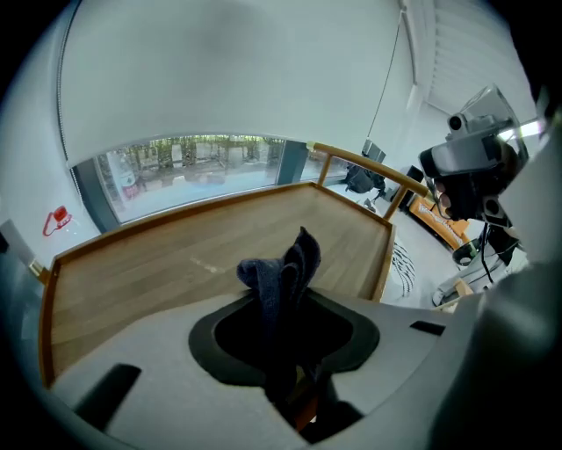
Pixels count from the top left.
Prompt: What's the depth of the point at (352, 195) in this frame, in inches? Tell me briefly.
Response: That's 48.0 inches.

Prompt: For this image, determine the depth of the cloth at (283, 273). I need it in inches. Tell me briefly.
Response: The depth is 3.4 inches.

Prompt: From the camera's viewpoint, is the point at (180, 189) closer in than the point at (216, 118)?
Response: no

